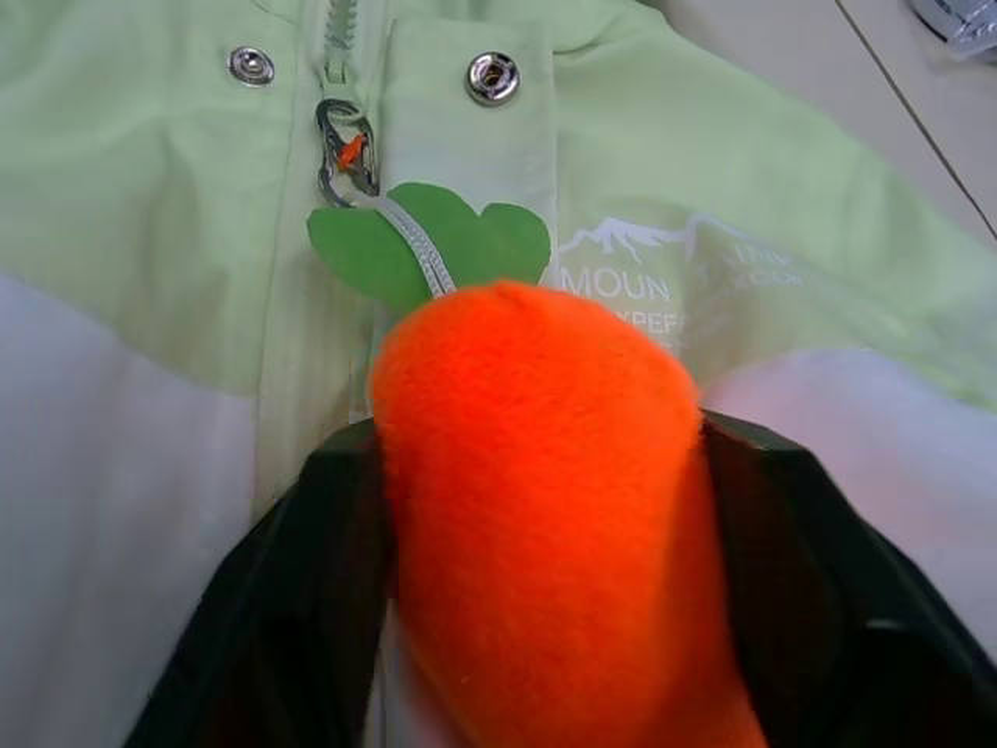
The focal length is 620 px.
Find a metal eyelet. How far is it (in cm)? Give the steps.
Location: (493, 74)
Opposite edges: (466, 79), (519, 79)
Span in pixels = 519 − 466 = 53 px
True span ≈ 1.5 cm
Depth = focal length × true span ÷ span in pixels = 620 × 1.5 ÷ 53 = 17.5 cm
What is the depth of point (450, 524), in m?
0.079
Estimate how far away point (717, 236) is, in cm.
15.5
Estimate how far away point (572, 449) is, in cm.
8.0
